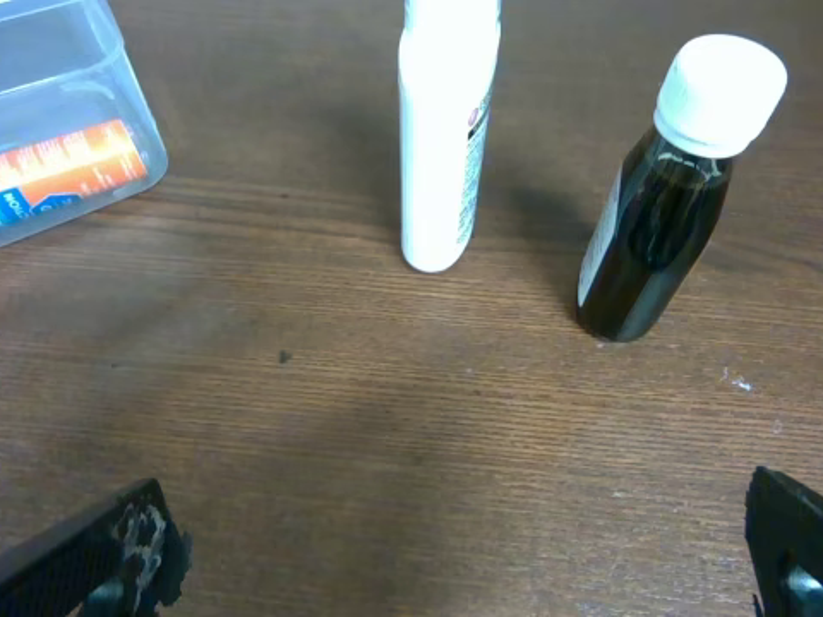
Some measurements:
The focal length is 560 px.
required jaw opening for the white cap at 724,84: 1.2 inches
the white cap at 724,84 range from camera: 5.9 inches
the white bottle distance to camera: 8.0 inches
